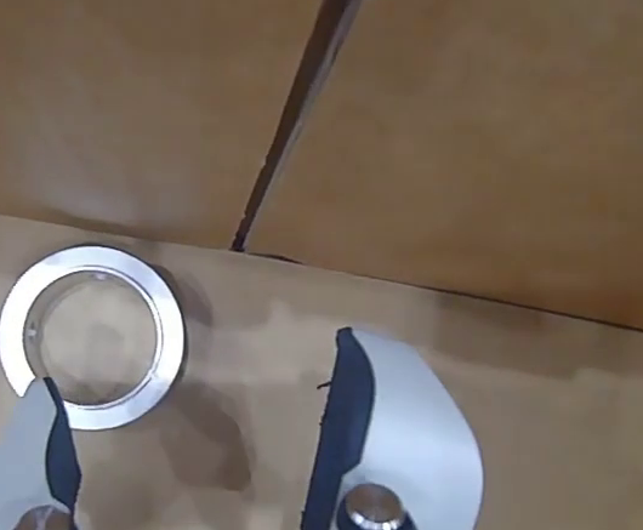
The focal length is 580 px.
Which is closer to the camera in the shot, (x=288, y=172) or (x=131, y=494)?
(x=288, y=172)

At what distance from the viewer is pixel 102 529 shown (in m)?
0.146

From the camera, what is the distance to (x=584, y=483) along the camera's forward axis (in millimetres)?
182

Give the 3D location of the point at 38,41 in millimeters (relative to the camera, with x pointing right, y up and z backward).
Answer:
(-34, 27, -69)

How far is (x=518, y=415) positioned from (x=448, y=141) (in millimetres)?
119

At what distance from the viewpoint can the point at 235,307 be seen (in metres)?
0.165

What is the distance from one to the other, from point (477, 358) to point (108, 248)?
11.2 cm

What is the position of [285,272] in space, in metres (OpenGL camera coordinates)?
(-0.011, -0.002, -0.170)

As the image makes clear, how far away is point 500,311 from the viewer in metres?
0.183

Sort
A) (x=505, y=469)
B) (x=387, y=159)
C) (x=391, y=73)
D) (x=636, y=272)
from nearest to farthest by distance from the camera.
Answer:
(x=391, y=73) → (x=387, y=159) → (x=636, y=272) → (x=505, y=469)

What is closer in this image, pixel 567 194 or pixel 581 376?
pixel 567 194

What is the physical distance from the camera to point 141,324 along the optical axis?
158 millimetres

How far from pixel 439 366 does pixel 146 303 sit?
0.088 metres

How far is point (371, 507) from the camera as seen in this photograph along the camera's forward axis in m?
0.074

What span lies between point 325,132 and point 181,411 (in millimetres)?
99

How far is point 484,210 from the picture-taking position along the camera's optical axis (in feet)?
0.367

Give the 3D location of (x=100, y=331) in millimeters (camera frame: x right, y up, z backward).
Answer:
(-63, -18, -156)

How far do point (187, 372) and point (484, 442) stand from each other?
0.302 ft

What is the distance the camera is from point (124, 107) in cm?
8.5

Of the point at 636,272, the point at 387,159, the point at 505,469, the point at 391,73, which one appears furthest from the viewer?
the point at 505,469

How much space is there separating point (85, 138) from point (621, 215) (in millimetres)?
90

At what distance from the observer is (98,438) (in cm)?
15.0

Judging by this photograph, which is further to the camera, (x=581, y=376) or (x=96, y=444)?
(x=581, y=376)
